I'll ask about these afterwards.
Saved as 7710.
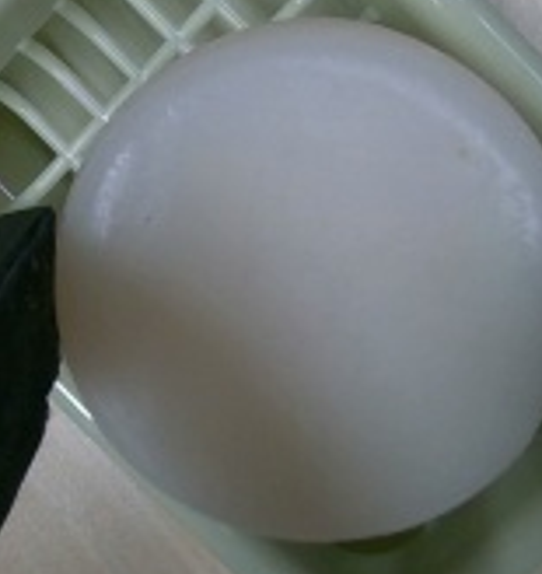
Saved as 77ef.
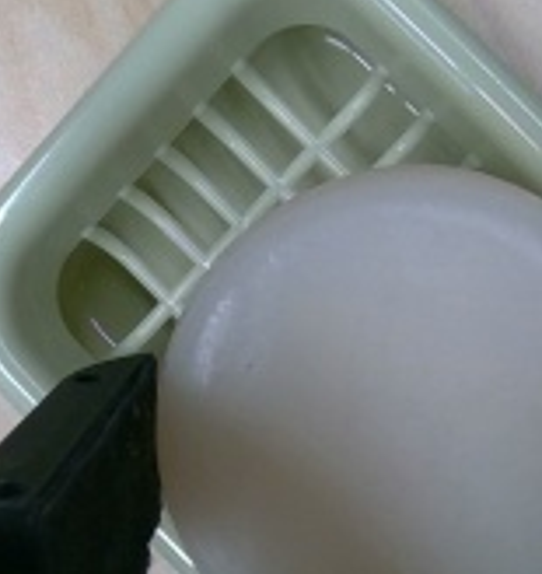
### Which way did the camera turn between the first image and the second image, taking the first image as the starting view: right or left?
left

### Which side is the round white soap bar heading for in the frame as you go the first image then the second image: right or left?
right

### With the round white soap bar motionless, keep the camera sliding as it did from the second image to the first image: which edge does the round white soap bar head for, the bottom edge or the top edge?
the top edge

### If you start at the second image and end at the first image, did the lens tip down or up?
down

